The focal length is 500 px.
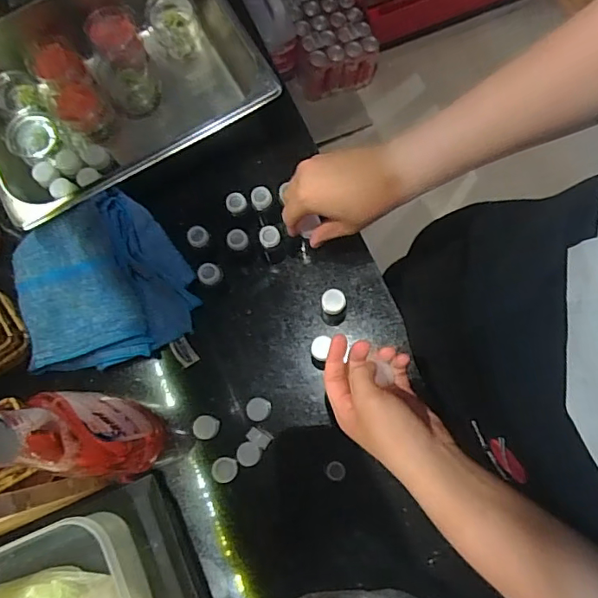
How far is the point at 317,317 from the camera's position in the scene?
1.927ft

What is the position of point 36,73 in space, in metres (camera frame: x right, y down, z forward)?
(-0.324, -0.278, 0.639)

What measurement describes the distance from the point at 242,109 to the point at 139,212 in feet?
0.54

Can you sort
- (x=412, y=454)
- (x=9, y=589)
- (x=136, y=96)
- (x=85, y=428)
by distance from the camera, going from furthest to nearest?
(x=136, y=96) → (x=9, y=589) → (x=85, y=428) → (x=412, y=454)

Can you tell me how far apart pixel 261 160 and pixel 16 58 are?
0.34m

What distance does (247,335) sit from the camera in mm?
588

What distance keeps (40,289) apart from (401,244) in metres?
0.60

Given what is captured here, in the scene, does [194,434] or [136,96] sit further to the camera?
[136,96]

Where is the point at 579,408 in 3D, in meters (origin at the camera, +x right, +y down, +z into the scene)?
(0.155, 0.061, 0.270)

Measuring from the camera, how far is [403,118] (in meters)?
1.67

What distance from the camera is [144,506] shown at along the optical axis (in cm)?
54.4

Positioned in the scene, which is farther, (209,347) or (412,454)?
(209,347)

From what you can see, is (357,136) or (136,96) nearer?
(136,96)

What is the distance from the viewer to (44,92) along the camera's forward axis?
2.117ft

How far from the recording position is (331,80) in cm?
156.4

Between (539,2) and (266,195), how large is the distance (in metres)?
1.69

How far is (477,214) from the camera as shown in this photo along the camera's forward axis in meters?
0.65

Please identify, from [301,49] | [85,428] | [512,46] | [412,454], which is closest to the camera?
[412,454]

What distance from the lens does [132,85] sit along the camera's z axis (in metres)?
0.64

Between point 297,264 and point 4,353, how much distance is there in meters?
0.33

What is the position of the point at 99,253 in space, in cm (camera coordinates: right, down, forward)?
(-21.8, -5.0, 56.0)

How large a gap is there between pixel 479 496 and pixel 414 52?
1686mm

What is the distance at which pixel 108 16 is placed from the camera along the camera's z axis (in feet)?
2.12
